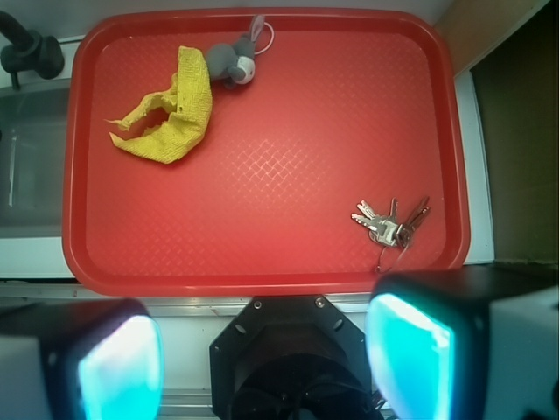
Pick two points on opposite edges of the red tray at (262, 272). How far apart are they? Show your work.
Real size ≈ 40.7 cm
Opposite edges: (67, 153), (461, 150)
Size in the image = sqrt((461 - 67)^2 + (153 - 150)^2) = 394 px
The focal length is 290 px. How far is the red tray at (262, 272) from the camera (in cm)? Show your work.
Depth = focal length * real size / size in the image = 290 * 40.7 / 394 = 30.0 cm
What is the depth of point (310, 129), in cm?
30.4
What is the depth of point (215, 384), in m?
0.26
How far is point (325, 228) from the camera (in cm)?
29.4
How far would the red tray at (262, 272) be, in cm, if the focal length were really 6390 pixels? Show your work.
Depth = focal length * real size / size in the image = 6390 * 40.7 / 394 = 660.1 cm
